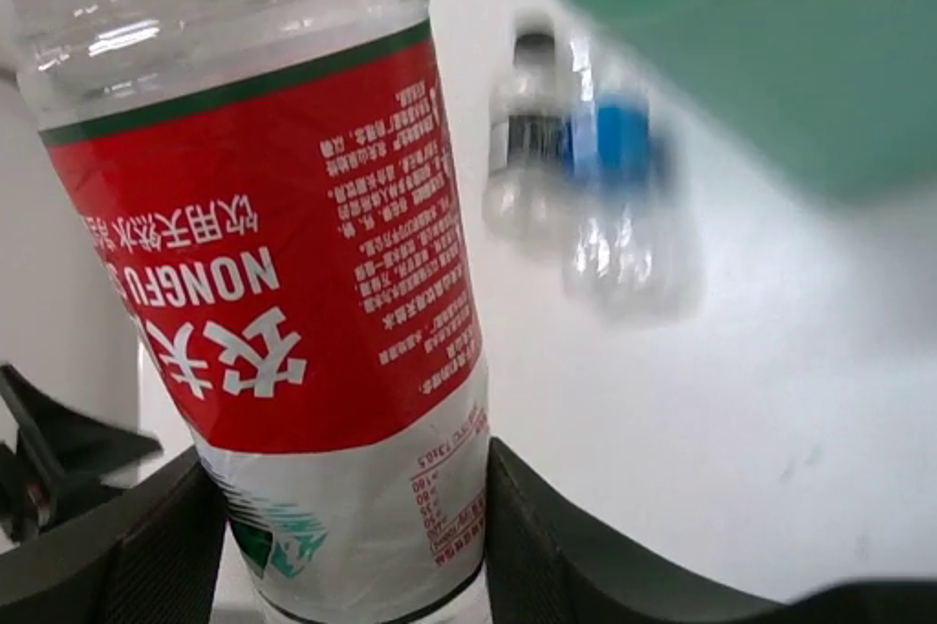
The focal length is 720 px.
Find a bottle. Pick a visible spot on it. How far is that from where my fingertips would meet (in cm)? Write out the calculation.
Where the fingertips would meet: at (356, 447), depth ≈ 14.9 cm
Bottle: at (526, 193), depth ≈ 51.8 cm
Forward = object depth - fingertip depth = 51.8 - 14.9 = 36.9 cm
Right of the fingertips ≈ 10.7 cm
Down from the fingertips ≈ -14.3 cm
Total distance = sqrt(forward^2 + right^2 + down^2) = sqrt(36.9^2 + 10.7^2 + (-14.3)^2) = 41.0 cm
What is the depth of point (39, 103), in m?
0.084
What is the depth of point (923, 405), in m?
0.373
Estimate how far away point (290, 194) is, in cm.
8.3
